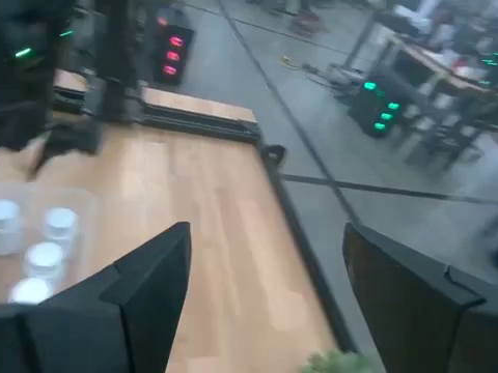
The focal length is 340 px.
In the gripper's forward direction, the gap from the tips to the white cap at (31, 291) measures 8in.
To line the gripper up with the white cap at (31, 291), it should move 9in to the left and 7in down.
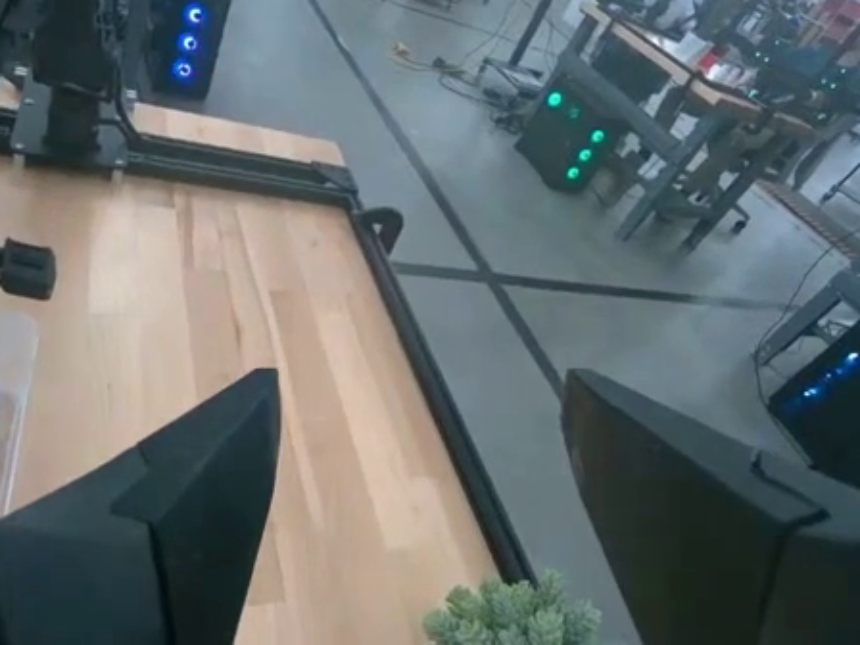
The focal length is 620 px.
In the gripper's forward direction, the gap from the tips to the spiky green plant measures 7in.
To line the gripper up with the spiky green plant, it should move 3in to the right and 10in down.
